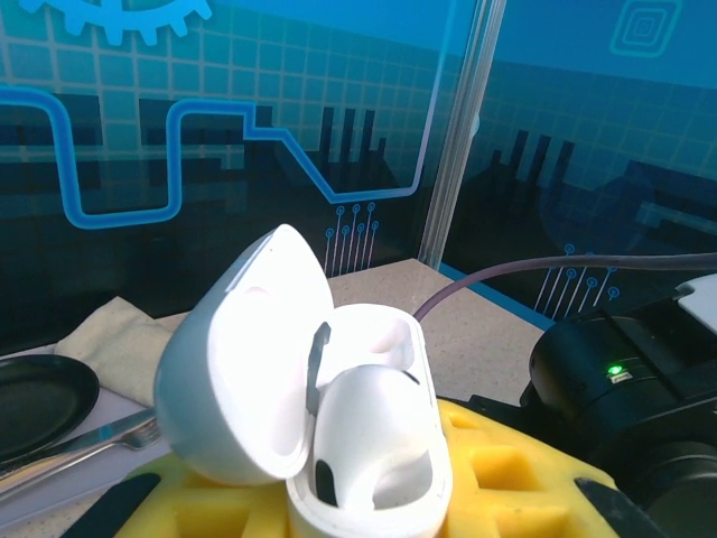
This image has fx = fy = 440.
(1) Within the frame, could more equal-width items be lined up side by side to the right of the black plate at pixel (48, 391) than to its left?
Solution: yes
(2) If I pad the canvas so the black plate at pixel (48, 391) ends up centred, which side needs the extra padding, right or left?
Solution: left
